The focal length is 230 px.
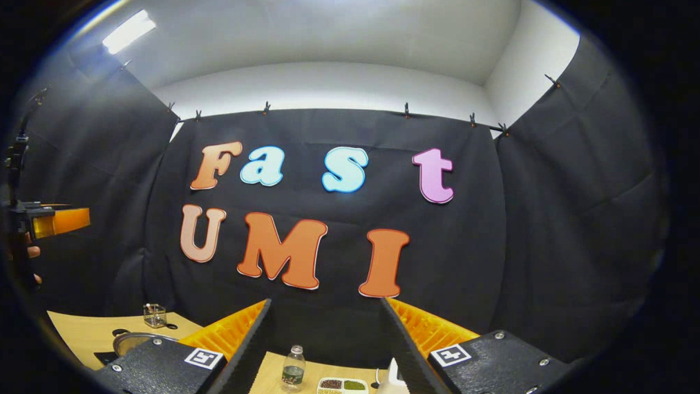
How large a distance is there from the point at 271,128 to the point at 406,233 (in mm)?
911

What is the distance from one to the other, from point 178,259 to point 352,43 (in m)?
2.648

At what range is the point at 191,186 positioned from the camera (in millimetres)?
968

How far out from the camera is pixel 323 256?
83.0 centimetres

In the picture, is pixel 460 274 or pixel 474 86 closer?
pixel 460 274

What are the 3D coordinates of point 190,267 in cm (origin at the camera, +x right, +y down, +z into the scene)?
(-74.2, 37.4, 79.1)

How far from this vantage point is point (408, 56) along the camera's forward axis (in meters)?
1.977

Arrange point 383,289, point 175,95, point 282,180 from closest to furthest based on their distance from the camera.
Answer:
point 383,289 < point 282,180 < point 175,95

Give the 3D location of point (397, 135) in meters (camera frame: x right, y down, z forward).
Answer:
(0.246, -0.350, 1.066)

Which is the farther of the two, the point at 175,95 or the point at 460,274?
the point at 175,95

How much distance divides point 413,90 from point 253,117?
1.656 metres

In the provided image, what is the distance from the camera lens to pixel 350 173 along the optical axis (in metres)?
0.955

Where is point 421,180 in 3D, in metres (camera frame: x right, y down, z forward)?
(0.325, -0.084, 0.959)

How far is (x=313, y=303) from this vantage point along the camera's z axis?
0.763m

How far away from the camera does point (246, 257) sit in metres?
0.807

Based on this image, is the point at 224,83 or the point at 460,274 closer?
the point at 460,274

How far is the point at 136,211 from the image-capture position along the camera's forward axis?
78.5 cm

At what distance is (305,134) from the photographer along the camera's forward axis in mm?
1054

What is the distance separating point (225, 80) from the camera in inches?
77.53

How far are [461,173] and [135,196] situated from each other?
175.6 centimetres

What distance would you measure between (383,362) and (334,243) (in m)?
0.630

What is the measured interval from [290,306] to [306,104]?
1866 mm

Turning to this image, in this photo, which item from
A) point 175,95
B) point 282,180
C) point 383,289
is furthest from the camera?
point 175,95
